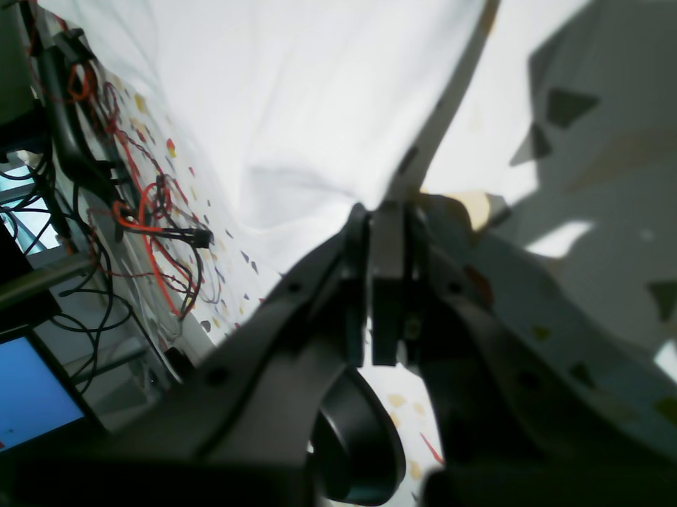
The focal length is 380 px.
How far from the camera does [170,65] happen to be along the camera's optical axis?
0.197 metres

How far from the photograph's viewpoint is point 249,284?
0.257 m

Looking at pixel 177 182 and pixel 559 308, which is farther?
pixel 177 182

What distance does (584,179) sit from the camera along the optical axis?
2.78 inches

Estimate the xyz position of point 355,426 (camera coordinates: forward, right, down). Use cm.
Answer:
(17.9, 0.8, 8.2)

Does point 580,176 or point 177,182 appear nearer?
point 580,176

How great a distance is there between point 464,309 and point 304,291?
0.034m

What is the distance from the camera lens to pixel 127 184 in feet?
1.280

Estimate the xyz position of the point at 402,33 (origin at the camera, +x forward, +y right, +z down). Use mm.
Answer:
(88, 15, -51)

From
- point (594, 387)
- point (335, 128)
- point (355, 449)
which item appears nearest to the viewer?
point (594, 387)

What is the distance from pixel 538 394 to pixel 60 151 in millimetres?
457

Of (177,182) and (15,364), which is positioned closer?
(177,182)

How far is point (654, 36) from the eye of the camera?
0.178 ft

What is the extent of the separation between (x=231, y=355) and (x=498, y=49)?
7.8cm

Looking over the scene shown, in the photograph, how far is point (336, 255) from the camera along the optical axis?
0.095m

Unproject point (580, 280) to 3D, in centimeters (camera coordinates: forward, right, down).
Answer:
(8.0, 5.4, 0.6)

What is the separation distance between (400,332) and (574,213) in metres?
0.048

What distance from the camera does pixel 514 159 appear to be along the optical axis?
0.081m

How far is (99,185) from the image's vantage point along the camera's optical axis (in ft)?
1.266

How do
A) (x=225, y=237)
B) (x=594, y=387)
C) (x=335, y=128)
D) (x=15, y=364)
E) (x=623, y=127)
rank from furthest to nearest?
(x=15, y=364) → (x=225, y=237) → (x=335, y=128) → (x=594, y=387) → (x=623, y=127)

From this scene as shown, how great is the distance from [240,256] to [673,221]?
0.722 feet

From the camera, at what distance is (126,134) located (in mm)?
324

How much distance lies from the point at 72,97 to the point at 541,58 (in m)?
0.423
